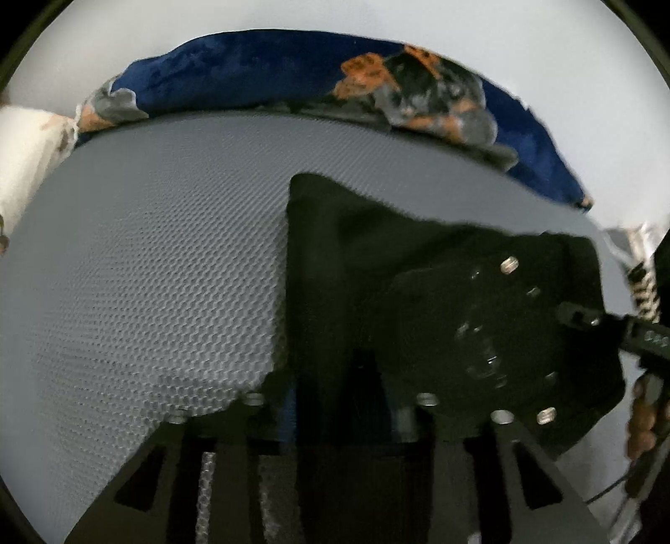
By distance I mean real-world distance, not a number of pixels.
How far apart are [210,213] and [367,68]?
0.760ft

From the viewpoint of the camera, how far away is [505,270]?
145 mm

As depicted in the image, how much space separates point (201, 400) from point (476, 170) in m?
0.38

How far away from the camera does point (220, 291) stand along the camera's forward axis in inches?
5.56

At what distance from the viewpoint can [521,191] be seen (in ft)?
1.00

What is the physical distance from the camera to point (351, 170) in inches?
8.78

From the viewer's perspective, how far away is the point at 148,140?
205 millimetres

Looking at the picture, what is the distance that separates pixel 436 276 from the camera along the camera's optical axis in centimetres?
13.5

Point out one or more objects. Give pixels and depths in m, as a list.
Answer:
- grey honeycomb mat [138, 272]: 0.134 m

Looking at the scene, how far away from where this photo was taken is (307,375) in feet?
0.34

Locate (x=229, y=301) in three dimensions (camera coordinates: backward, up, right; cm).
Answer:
(-14.0, -1.1, -6.1)

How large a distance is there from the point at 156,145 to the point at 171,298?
19.9 centimetres

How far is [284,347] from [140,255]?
120 millimetres

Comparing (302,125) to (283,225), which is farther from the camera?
(302,125)

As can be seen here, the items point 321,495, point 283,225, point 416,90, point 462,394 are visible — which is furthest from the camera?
point 416,90

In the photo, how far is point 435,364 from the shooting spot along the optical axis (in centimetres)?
11.7

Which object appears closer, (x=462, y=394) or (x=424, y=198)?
(x=462, y=394)

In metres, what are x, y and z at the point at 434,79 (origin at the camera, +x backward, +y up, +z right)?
(-0.223, 0.246, 0.121)
